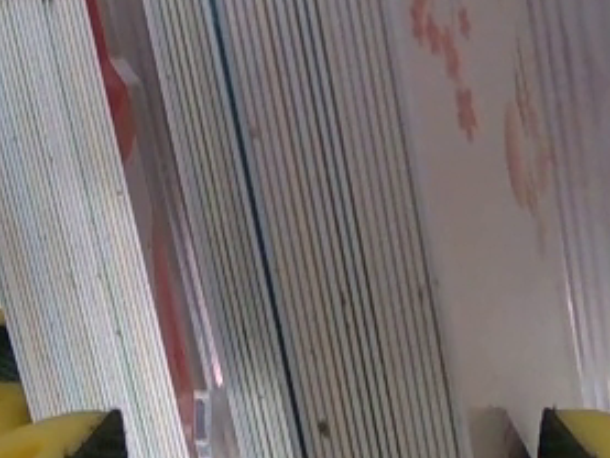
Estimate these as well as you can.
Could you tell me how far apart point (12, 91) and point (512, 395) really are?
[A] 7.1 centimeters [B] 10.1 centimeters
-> A
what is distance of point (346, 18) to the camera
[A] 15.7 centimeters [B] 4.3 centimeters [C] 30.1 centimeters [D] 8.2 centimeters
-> D
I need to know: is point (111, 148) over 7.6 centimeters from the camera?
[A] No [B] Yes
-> B
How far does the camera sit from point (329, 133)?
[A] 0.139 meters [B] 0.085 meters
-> B
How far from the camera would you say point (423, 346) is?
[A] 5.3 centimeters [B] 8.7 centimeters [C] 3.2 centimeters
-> B
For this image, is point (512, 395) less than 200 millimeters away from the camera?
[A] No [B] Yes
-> B
